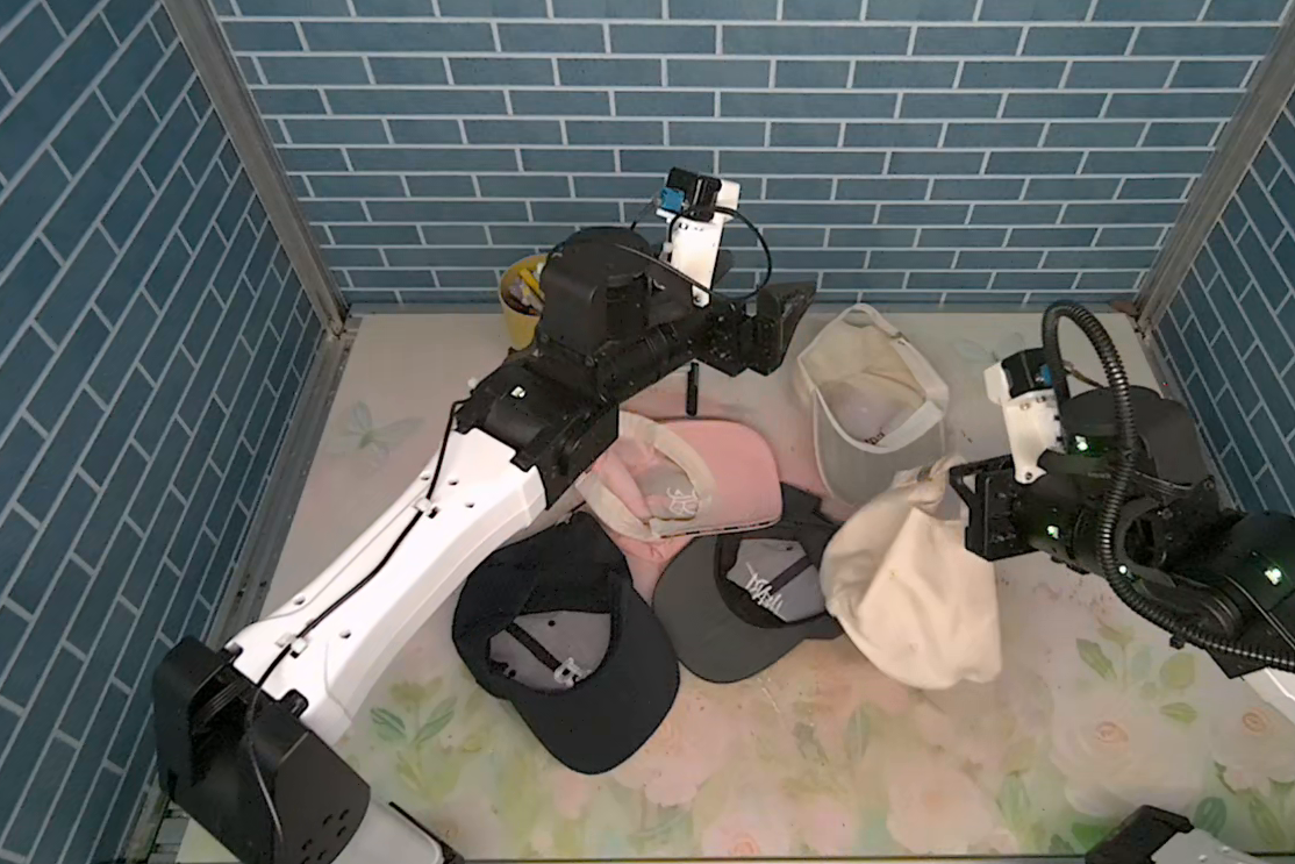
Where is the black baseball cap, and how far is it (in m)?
(632, 665), 0.879 m
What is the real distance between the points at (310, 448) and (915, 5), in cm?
90.4
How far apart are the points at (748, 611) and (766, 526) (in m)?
0.094
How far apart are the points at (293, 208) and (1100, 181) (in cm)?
104.3
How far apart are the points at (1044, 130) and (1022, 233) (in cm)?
15.5
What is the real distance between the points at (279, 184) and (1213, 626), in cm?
109.1
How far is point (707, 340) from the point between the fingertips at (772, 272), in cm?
10.7
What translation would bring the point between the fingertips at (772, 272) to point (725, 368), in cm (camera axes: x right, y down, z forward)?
-4.0, 8.0, -6.2
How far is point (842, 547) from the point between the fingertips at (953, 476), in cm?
13.0
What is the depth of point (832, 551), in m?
0.778
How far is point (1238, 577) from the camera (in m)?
0.450
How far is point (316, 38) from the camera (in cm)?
95.3
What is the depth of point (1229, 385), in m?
1.099
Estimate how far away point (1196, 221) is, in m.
1.130
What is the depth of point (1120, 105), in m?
1.024
